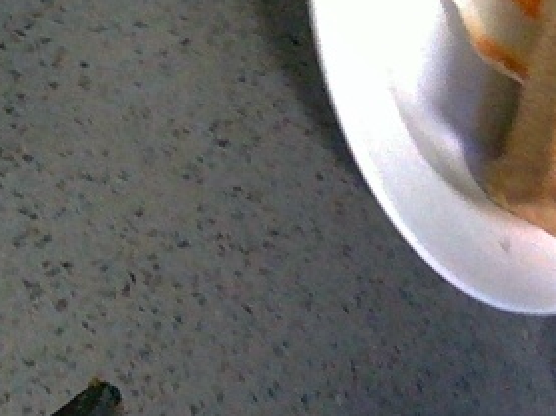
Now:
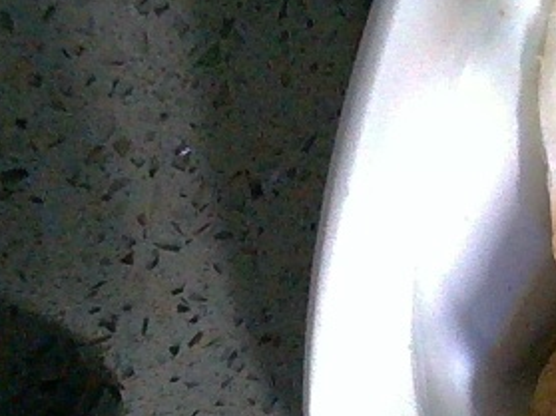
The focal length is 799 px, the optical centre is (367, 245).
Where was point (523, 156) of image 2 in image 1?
[446, 9]
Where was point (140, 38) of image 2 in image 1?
out of view
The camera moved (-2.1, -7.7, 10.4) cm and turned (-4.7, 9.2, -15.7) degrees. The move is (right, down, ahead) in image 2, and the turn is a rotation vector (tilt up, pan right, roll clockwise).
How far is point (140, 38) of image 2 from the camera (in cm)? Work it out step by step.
Match in image 1: out of view, so can't triangulate
Depth ≈ 8.8 cm
